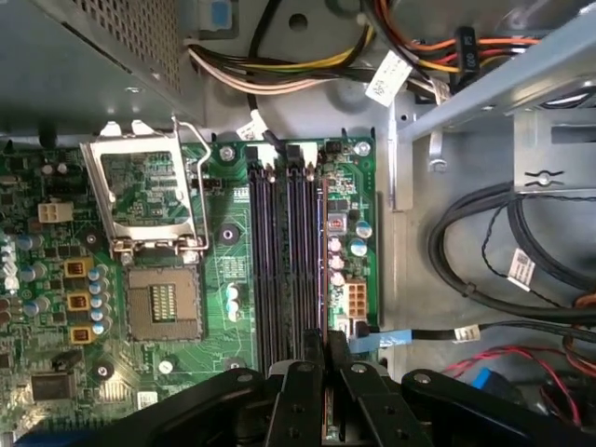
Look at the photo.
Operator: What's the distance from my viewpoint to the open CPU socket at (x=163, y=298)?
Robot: 0.202 m.
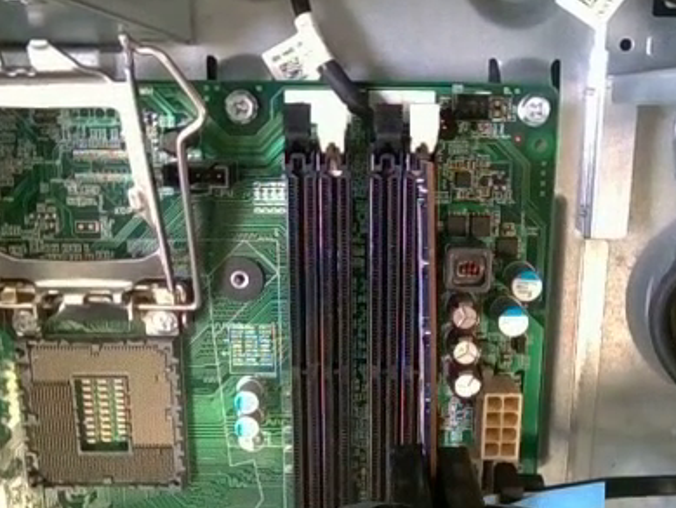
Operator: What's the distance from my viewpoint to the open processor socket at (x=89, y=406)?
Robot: 0.188 m.
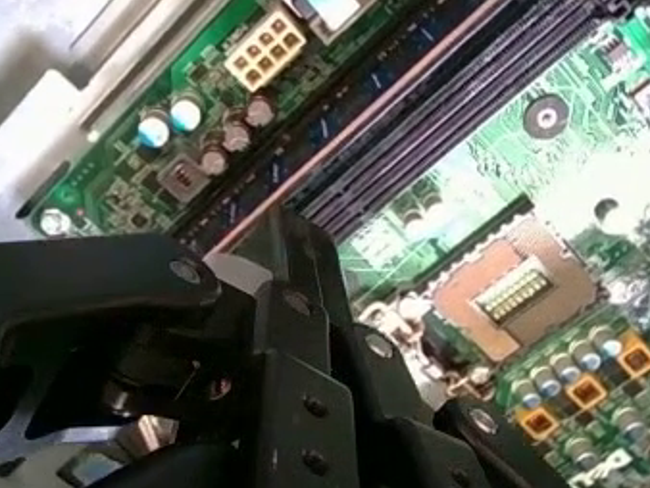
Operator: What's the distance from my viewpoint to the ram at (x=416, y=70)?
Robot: 0.167 m.
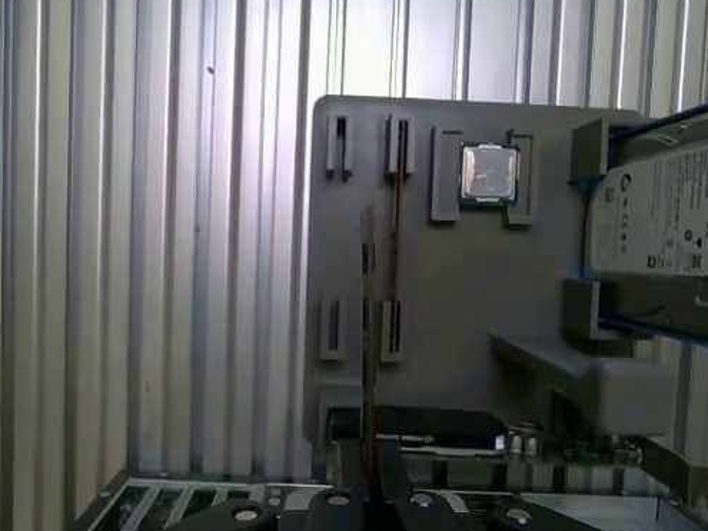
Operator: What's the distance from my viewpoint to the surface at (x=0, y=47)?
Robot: 0.333 m.
